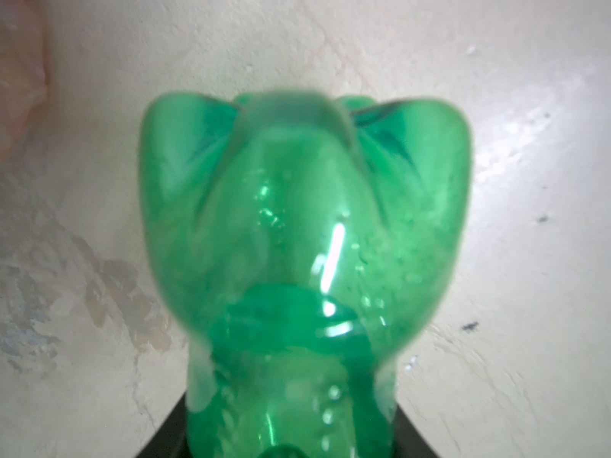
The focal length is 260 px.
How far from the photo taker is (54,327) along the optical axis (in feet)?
0.46

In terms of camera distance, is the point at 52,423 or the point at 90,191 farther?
the point at 52,423

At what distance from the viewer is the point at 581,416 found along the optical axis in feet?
0.50

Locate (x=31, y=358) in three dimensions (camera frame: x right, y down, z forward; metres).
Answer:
(-0.173, 0.077, 0.150)

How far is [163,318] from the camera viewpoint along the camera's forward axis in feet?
0.45

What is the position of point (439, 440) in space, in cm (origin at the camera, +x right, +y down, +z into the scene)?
(8.0, 11.9, 16.5)

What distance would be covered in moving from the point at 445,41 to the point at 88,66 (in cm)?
13.2

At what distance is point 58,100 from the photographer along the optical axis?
9.6 cm

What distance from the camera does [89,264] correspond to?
0.12 metres

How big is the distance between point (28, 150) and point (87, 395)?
0.15m

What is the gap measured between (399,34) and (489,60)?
3.2cm

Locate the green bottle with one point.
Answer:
(306, 238)

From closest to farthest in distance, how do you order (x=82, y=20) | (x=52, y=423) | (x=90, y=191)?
1. (x=82, y=20)
2. (x=90, y=191)
3. (x=52, y=423)

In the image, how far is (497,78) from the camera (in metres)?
0.10

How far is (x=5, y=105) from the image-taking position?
3.17 inches

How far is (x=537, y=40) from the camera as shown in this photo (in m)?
0.09

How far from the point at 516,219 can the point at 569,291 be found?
4.4 centimetres

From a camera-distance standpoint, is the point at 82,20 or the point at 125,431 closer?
the point at 82,20
